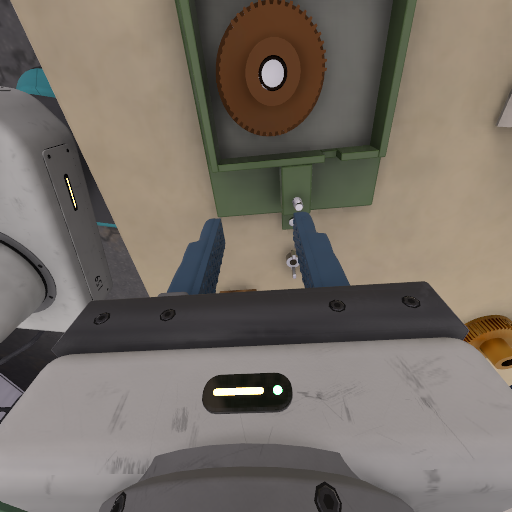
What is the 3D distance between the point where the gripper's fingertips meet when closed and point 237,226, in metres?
0.112

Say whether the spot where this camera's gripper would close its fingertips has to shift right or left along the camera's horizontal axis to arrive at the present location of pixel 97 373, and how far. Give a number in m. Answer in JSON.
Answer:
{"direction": "left", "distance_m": 0.040}

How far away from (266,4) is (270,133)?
7.4cm

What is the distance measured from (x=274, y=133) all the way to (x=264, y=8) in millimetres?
68

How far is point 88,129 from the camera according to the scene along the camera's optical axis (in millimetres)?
217

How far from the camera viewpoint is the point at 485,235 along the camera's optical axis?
0.274m

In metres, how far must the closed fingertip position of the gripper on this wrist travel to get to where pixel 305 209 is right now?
0.077

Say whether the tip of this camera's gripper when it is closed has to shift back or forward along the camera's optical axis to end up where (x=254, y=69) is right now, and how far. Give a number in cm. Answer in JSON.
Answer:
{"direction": "back", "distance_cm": 2.3}

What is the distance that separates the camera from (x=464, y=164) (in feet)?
0.757

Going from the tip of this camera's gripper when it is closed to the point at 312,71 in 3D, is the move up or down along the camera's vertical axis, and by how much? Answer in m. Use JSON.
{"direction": "up", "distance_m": 0.105}

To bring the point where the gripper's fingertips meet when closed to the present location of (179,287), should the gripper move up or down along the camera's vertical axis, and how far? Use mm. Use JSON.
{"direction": "down", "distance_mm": 32}

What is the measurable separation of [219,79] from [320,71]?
0.239ft

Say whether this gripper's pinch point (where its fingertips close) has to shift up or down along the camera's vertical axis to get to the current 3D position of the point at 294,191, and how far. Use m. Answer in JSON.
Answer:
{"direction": "up", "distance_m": 0.038}

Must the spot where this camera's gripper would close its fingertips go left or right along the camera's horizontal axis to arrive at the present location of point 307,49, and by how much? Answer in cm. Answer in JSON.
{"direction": "right", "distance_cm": 3.2}

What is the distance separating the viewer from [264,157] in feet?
0.678

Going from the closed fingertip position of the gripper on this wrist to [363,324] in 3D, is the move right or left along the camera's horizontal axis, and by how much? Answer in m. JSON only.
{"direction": "right", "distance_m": 0.027}

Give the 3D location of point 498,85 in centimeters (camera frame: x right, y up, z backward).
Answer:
(19.6, 13.8, -19.6)

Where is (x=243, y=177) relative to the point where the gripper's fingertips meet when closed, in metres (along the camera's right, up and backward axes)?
(-0.013, 0.057, -0.069)

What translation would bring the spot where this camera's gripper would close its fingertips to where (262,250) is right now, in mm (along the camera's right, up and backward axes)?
(6, -12, -126)

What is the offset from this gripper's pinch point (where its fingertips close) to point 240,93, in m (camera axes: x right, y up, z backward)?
(-0.012, 0.095, -0.007)
